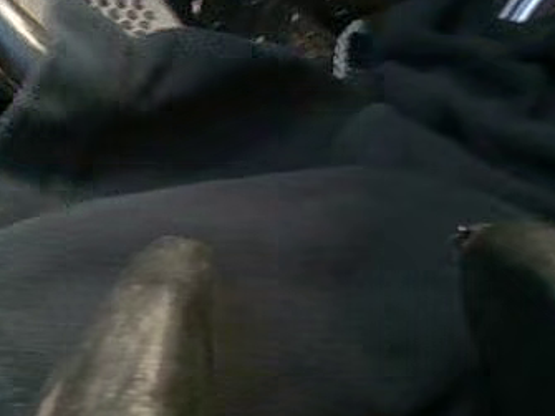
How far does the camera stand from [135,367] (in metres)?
0.064

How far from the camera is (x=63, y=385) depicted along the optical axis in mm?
63

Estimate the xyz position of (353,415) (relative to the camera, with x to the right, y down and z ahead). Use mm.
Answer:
(11, 31, 98)

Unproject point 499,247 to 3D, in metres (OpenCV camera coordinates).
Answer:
(0.026, 0.005, 0.079)

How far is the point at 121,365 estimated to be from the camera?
64 mm

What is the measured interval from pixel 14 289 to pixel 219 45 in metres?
0.070

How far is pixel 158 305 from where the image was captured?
0.235 feet

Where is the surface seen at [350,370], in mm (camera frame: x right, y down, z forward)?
(11, 25, 102)

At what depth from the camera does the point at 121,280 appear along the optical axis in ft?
0.262

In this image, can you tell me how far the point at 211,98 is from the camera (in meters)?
0.147

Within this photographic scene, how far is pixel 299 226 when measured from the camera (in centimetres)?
11.8

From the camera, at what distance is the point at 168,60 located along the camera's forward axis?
140 mm

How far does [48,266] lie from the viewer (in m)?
0.104
